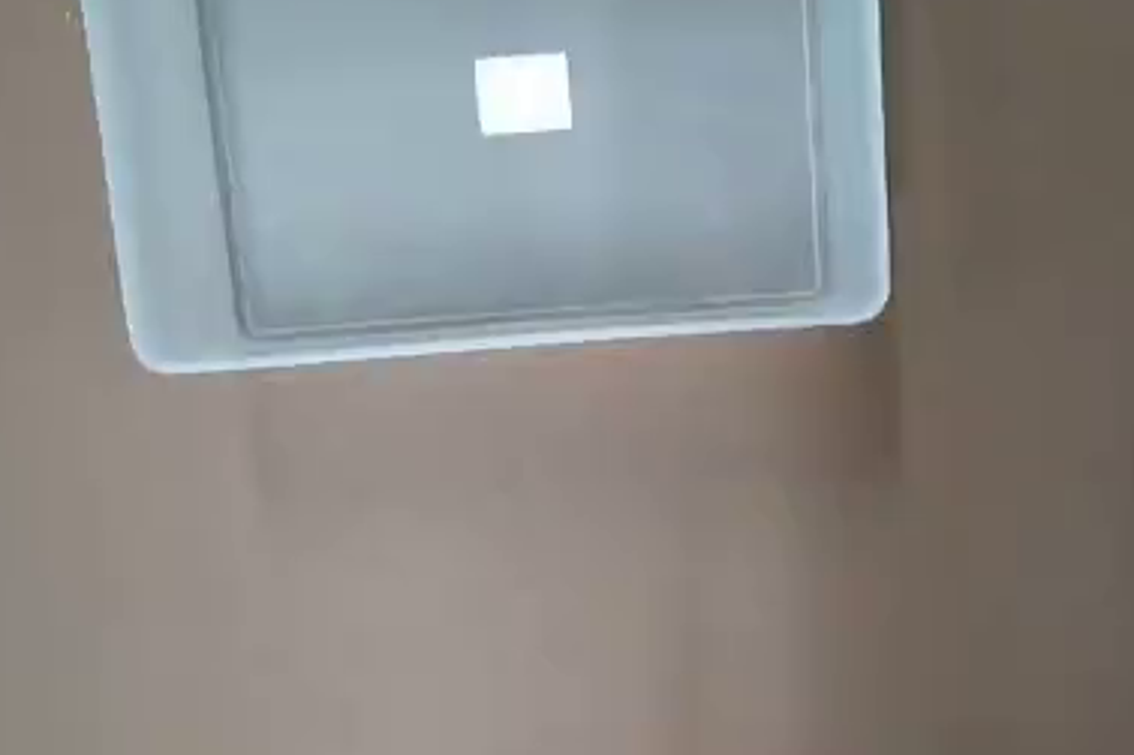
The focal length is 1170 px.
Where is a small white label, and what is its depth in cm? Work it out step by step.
Pixel: (530, 85)
Endpoints: (480, 98), (569, 90)
Span in pixels = √((569 − 480)² + (98 − 90)²) = 89 px
Physical span ≈ 4.4 cm
Depth = focal length × physical span / span in pixels = 1170 × 4.4 / 89 = 57.8 cm
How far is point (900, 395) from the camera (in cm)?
60.2
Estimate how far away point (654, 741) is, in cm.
63.1
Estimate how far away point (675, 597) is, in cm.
61.8
